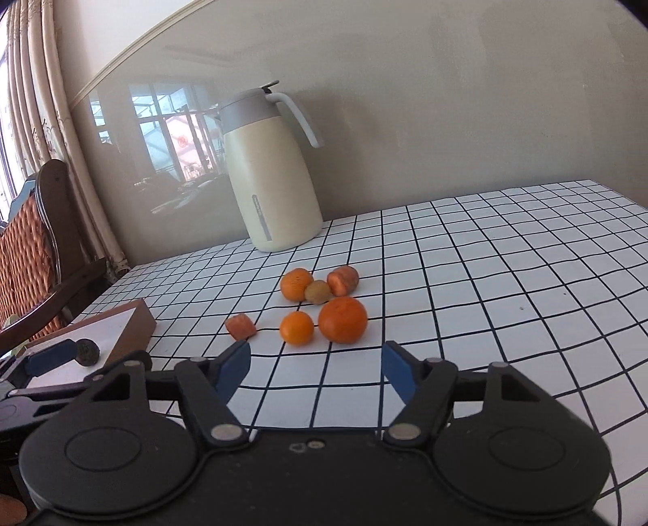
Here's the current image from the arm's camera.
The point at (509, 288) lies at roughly 24.5cm from the camera.
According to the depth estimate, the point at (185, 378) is 7.9cm from the camera.
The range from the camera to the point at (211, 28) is 43.5cm.
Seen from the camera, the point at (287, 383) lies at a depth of 23.2cm.
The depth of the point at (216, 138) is 55.7cm.
